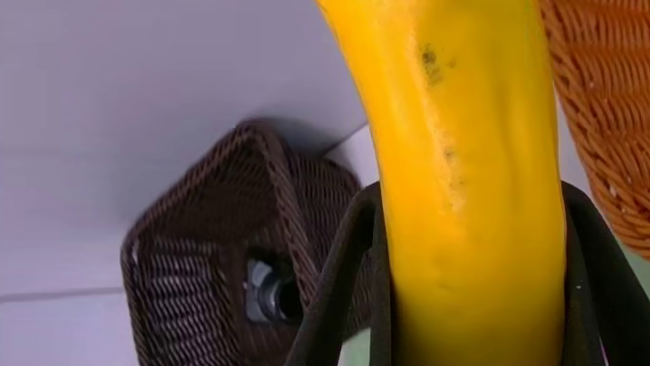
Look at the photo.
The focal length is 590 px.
The black tube near (270, 292) and the yellow banana near (454, 123) sit about 18 in from each other.
From the camera's viewpoint, the farther of the yellow banana near (454, 123) and pixel (6, 43) is pixel (6, 43).
The distance between the lens and pixel (367, 220) is 5 in.
Looking through the camera, the black tube near (270, 292) is about 20 in away.
Between pixel (454, 293) and pixel (269, 325), the lens is nearest to pixel (454, 293).
Of pixel (292, 305) and pixel (459, 250), the more distant from the viewpoint is pixel (292, 305).
In this image, the depth of pixel (467, 21) is roughly 3 in.
From pixel (292, 305) to pixel (454, 293) it is 17 in.
